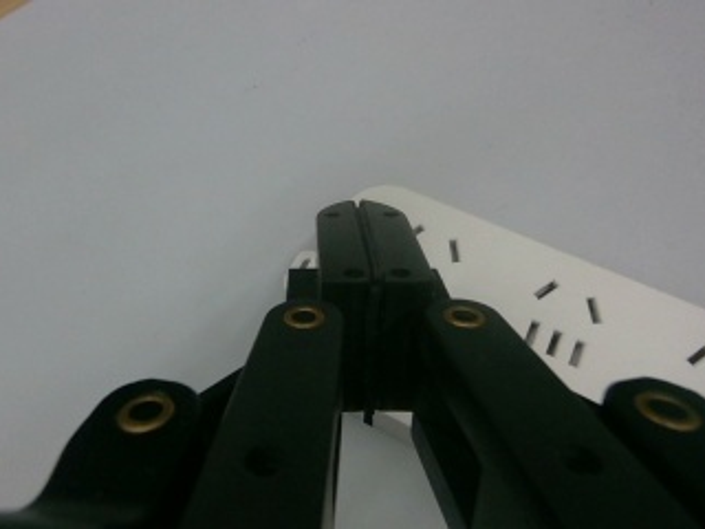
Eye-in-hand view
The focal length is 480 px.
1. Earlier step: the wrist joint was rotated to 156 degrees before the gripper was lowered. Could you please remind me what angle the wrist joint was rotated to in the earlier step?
The wrist joint was rotated to 156 degrees.
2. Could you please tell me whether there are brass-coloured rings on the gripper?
Yes, there are.
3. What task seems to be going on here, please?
The gripper seems to be working at or near a white, slotted object that looks like a power strip.
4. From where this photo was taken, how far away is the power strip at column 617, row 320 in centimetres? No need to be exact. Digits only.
14
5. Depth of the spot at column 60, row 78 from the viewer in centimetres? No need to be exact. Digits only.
22
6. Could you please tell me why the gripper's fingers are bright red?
The gripper's fingers are not bright red; they are black or very dark.
